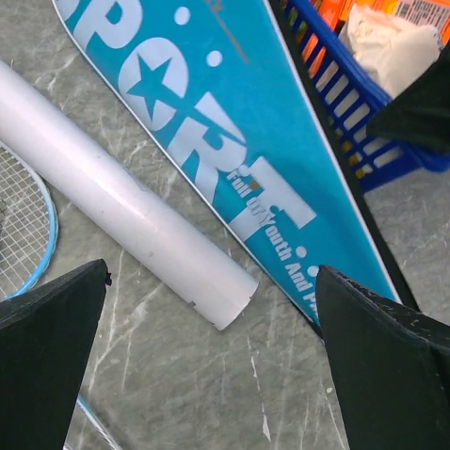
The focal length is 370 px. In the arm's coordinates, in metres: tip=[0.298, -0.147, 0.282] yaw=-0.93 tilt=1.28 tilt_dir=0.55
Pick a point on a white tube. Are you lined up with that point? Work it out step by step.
White tube: at (191, 265)
Spot straight below the gripper: (142, 333)
Offset right in the image: about 0.034 m
Offset up in the image: about 0.059 m
Image right, in the arm's axes = (cos(yaw), sin(yaw)) = (cos(-0.93), sin(-0.93)) = (0.598, -0.802)
Image up, in the arm's axes = (-sin(yaw), cos(yaw)) = (0.802, 0.598)
Move = offset right * image right + offset up * image up = 0.034 * (0.598, -0.802) + 0.059 * (0.802, 0.598) = (0.068, 0.008) m
Goal = tip + move = (0.298, -0.147) + (0.068, 0.008) = (0.366, -0.139) m
Distance to move = sqrt(0.068^2 + 0.008^2) = 0.068 m
Lined up (within 0.02 m)? 0.068 >= 0.02, so no
